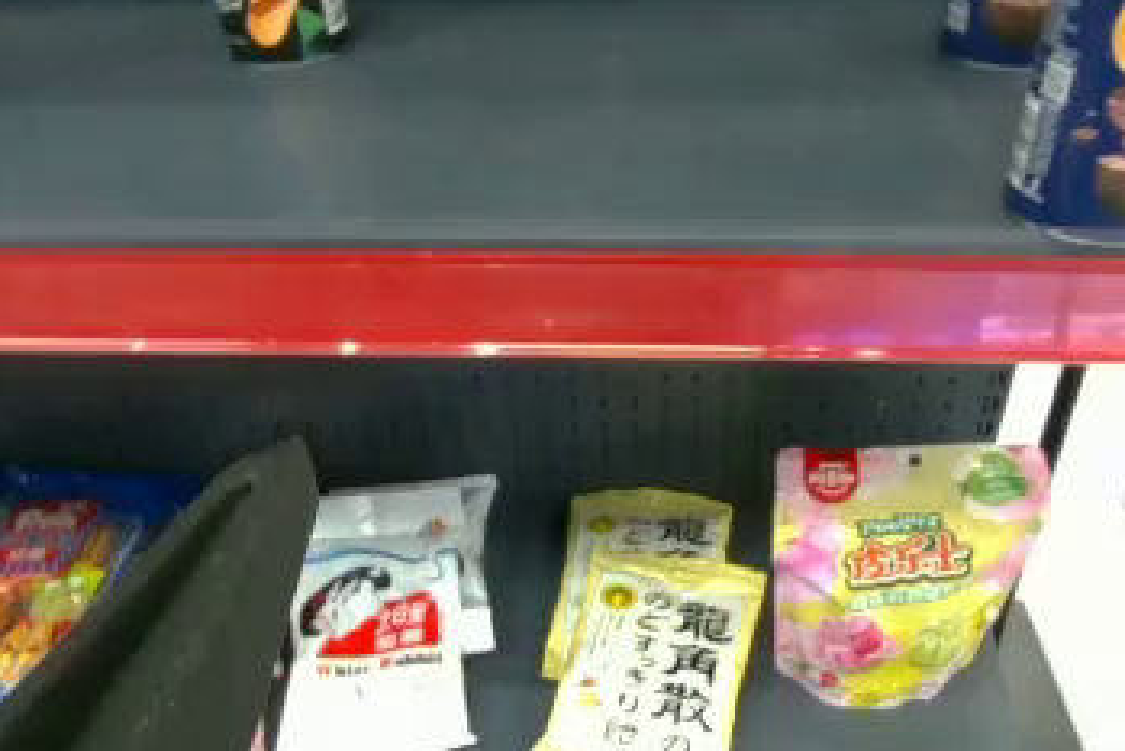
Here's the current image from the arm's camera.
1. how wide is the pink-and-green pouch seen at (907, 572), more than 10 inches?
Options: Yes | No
No
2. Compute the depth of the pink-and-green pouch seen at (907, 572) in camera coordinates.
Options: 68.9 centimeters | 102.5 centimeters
68.9 centimeters
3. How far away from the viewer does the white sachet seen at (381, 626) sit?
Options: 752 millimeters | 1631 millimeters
752 millimeters
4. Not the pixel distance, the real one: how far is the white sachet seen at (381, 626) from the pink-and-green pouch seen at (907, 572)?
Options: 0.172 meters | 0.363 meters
0.363 meters
